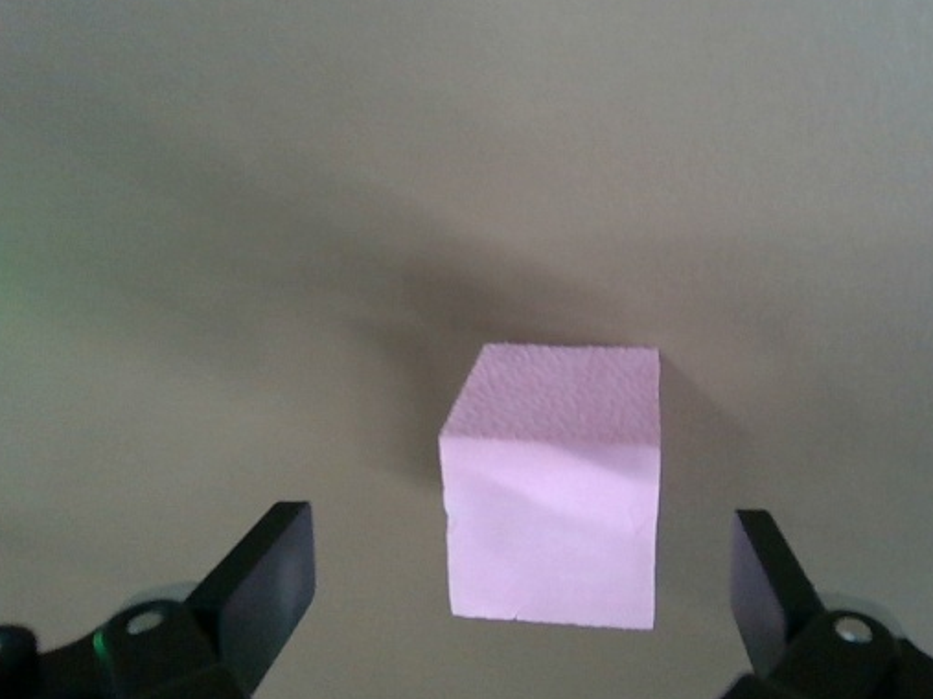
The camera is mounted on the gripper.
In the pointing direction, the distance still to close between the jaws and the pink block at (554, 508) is 24 millimeters.
